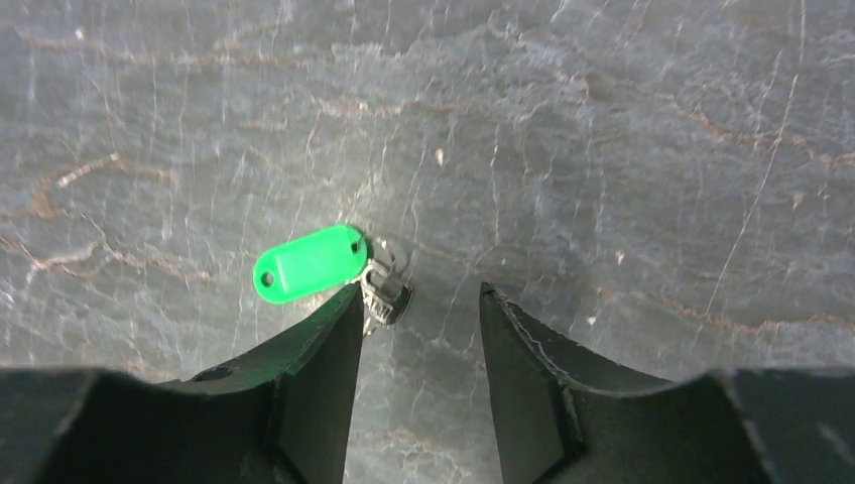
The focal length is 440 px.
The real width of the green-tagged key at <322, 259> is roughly 1 inch.
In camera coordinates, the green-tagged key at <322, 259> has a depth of 7 inches.
